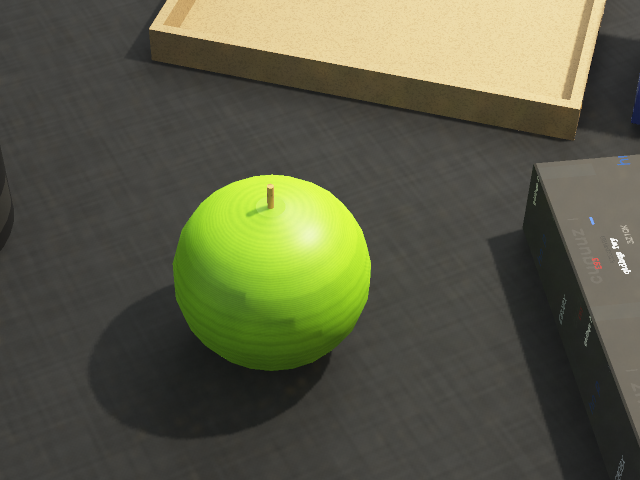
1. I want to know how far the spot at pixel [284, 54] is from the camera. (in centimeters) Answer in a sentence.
The spot at pixel [284, 54] sits about 62.3cm away.
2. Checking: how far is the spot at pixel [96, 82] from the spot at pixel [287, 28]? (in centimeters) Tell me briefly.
Approximately 10.0cm.
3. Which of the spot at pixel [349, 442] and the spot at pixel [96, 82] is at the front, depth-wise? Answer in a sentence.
The spot at pixel [349, 442] is closest.
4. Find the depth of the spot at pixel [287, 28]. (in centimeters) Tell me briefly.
Depth: 66.4cm.
